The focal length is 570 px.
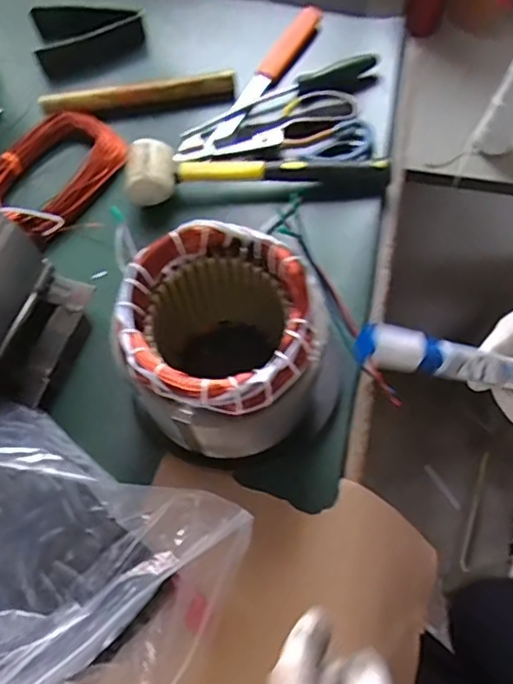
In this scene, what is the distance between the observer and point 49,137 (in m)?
0.662

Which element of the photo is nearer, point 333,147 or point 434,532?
point 333,147

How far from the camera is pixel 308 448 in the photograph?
529 mm

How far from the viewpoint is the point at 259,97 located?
689mm

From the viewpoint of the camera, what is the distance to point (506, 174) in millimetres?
905

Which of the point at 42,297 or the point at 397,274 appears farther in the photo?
the point at 397,274

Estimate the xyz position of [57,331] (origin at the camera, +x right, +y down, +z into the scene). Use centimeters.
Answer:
(-19.6, -1.1, 55.8)

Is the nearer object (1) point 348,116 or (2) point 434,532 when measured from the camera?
(1) point 348,116

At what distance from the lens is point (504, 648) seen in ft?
2.355

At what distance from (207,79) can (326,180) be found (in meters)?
0.196

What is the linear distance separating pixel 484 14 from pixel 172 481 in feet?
3.055

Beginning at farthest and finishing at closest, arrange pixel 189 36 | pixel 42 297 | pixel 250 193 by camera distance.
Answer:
1. pixel 189 36
2. pixel 250 193
3. pixel 42 297

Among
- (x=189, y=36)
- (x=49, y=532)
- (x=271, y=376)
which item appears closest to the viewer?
(x=271, y=376)

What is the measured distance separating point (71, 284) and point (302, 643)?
1.386ft

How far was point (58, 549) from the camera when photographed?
454 millimetres

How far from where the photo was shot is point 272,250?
0.408 meters

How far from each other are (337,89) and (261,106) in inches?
3.71

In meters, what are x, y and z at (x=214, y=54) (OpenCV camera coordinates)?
(-0.062, -0.428, 0.855)

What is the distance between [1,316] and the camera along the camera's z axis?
0.480 meters

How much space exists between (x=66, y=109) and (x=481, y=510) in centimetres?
108.4

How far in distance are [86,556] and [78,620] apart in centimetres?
7.4

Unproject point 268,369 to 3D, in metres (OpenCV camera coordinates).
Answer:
(0.008, 0.018, 0.378)

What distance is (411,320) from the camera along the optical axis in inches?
46.97
